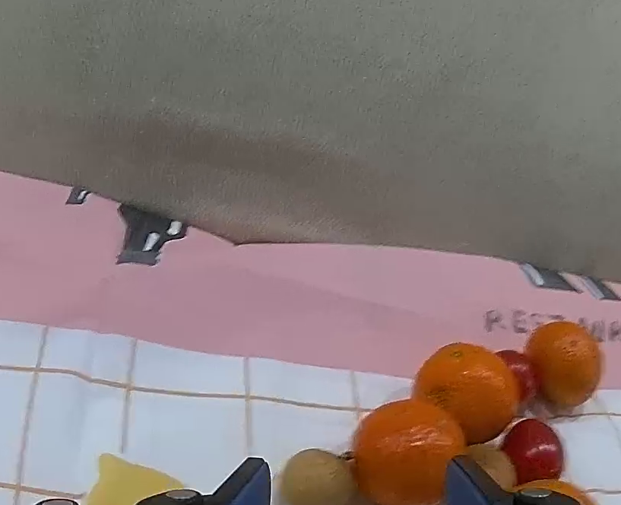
Question: Between the tan fruit at x=317, y=482 and the backrest at x=277, y=54, which is further from where the shot was taken?
Answer: backrest

Question: is pixel x=22, y=98 more distant from the lens than pixel x=58, y=368
Answer: yes

Question: Which is the closer of the two, pixel x=362, y=81 or the orange at x=410, y=453?
Answer: orange at x=410, y=453

Question: Pixel x=531, y=198 or pixel x=441, y=318: which one is farther away from the camera?
Answer: pixel x=531, y=198

Question: What's the distance from my viewpoint to pixel x=579, y=3 (meters)? A rough figure will do.
Answer: 0.33

Question: Work out how far pixel x=222, y=330 is from the camera's viewpoint. In meters, please. A rough figure will do.
Answer: 0.25

Question: What's the straight distance from pixel x=22, y=98 over to the backrest at x=277, y=54 (meters)? A rough figure will do.
Answer: 0.15

